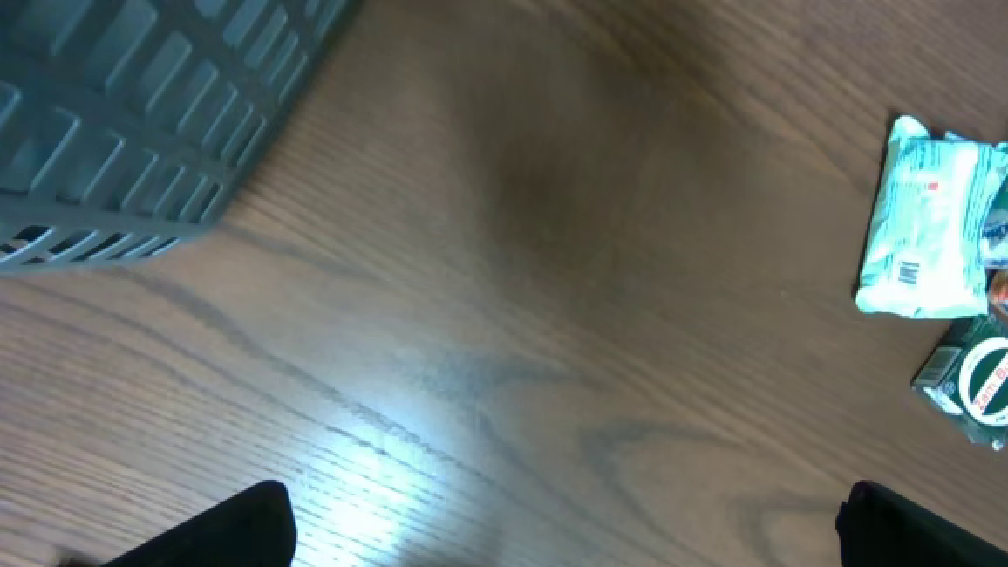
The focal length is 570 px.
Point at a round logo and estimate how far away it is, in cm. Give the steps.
Location: (998, 368)
Opposite edges: (997, 337), (997, 426)
Apparent size = 426 - 337 = 89 px
Physical size ~ 5.7 cm
Distance from the camera = focal length * physical size / apparent size = 570 * 5.7 / 89 = 36.5 cm
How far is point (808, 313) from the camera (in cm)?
36.2
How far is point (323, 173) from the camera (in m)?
0.316
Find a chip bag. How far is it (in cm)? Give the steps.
Location: (925, 281)
Opposite edges: (918, 316), (954, 139)
Apparent size = sqrt((954 - 918)**2 + (316 - 139)**2) = 181 px
Physical size ~ 10.9 cm
Distance from the camera = focal length * physical size / apparent size = 570 * 10.9 / 181 = 34.3 cm
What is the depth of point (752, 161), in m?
0.354
